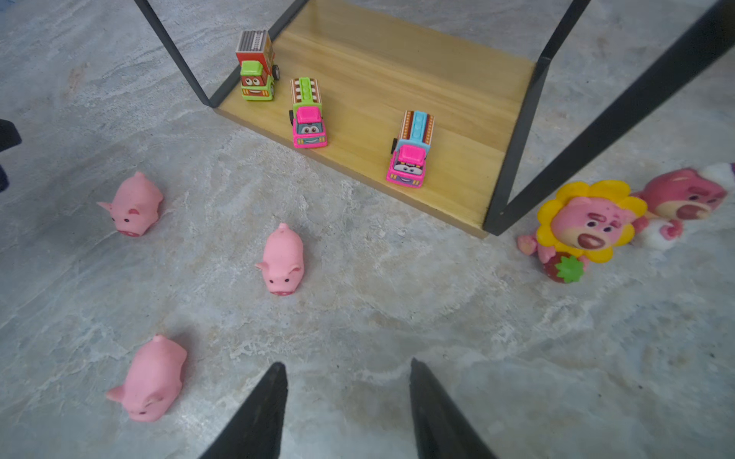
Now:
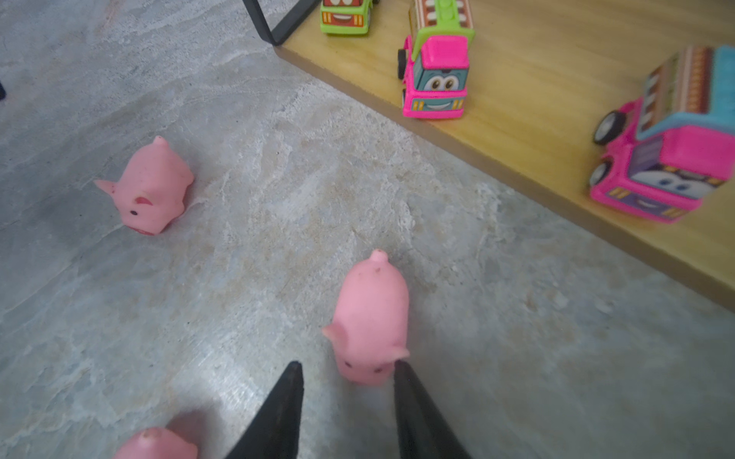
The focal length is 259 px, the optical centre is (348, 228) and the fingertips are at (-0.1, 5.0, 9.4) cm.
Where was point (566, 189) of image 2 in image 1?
[378, 177]
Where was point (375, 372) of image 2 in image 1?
[285, 281]
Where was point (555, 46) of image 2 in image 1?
[375, 104]
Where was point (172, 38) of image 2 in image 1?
[131, 102]
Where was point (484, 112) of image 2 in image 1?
[339, 142]
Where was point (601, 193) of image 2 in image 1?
[388, 177]
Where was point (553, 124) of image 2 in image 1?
[372, 145]
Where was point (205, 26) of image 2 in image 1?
[158, 93]
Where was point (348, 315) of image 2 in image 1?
[269, 257]
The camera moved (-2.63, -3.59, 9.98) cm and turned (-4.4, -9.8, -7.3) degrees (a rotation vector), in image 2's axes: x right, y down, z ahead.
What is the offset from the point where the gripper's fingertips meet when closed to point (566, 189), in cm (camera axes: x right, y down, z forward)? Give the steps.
Same point in image 1: (378, 177)
Lens distortion: small
Corrected for the turn = (378, 177) rotated by (4.4, 9.8, 7.3) degrees = (433, 161)
Parallax in x = 433 - 566 = -133 px
Pixels from centre = 433 - 348 = 85 px
Depth = (focal length * move right - pixels from centre * move ahead) / parallax = (259 * (-2.63) - 85 * 9.98) / (-133) = (-681.17 - 848.3) / (-133) = -1529.47 / (-133) = 11.5 cm
Right of the camera = (x - centre x) * depth / focal length = (566 - 348) * 11.5 / 259 = 9.7 cm
Down from the camera = (y - centre y) * depth / focal length = (189 - 228) * 11.5 / 259 = -1.7 cm
Offset = (right, down, depth) - fingertips = (9.7, -1.7, 11.5) - (-0.1, 5.0, 9.4) = (9.8, -6.7, 2.1) cm
Between the fingers? no
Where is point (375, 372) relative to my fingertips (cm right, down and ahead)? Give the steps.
Same point in image 1: (285, 281)
Lens distortion: small
Corrected for the turn = (285, 281) rotated by (4.4, 9.8, 7.3) degrees = (326, 254)
Parallax in y = 254 - 372 = -118 px
Pixels from centre = 254 - 228 = 26 px
Depth = (focal length * move down - pixels from centre * move ahead) / parallax = (259 * (-3.59) - 26 * 9.98) / (-118) = (-929.81 - 259.48) / (-118) = -1189.29 / (-118) = 10.1 cm
Right of the camera ≈ 1.1 cm
Down from the camera ≈ 5.3 cm
Offset = (right, down, depth) - fingertips = (1.1, 5.3, 10.1) - (-0.1, 5.0, 9.4) = (1.2, 0.3, 0.7) cm
Between the fingers? yes
